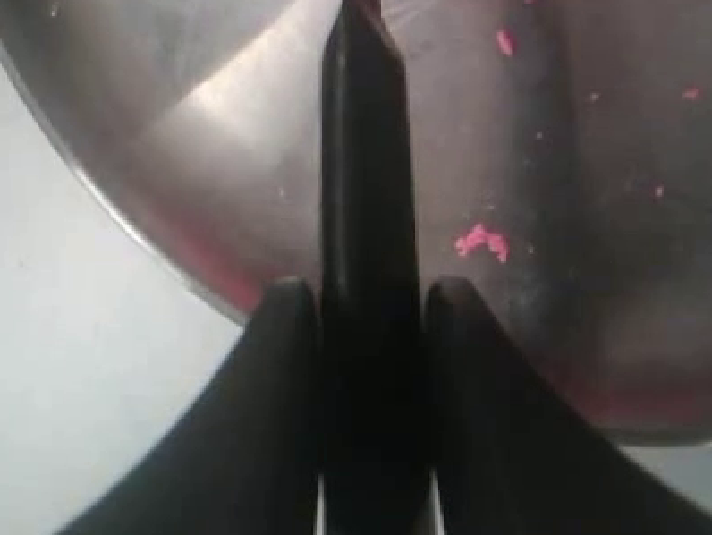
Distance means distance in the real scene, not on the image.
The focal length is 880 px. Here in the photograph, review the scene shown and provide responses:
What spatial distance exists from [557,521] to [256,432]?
0.096 feet

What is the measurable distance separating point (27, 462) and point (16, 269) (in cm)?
5.1

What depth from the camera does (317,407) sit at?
0.107 meters

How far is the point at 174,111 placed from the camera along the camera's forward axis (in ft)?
0.580

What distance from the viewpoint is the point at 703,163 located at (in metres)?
0.139

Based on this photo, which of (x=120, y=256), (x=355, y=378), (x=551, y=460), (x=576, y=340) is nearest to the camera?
(x=551, y=460)

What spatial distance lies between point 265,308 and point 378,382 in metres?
0.017

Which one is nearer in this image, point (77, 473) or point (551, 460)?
point (551, 460)

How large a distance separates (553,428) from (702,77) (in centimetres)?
7.7

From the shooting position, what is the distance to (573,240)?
150 millimetres

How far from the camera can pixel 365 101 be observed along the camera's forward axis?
10.9 cm

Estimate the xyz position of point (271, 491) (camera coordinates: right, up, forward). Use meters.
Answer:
(-0.007, -0.019, 0.078)

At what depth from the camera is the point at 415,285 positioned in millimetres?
110

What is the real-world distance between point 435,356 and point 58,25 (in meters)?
0.125

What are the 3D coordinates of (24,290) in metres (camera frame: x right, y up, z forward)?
(-0.082, -0.006, 0.221)

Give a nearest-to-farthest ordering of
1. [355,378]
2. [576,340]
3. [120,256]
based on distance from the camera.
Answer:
[355,378]
[576,340]
[120,256]

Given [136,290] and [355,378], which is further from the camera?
[136,290]

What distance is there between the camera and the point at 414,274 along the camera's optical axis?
4.33 inches

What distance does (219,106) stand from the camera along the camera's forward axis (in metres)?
0.173

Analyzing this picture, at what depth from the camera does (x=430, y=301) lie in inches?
4.36

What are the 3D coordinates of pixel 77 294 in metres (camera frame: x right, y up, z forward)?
(-0.067, -0.006, 0.214)

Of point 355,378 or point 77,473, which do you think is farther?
point 77,473

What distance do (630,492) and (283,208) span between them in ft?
0.353
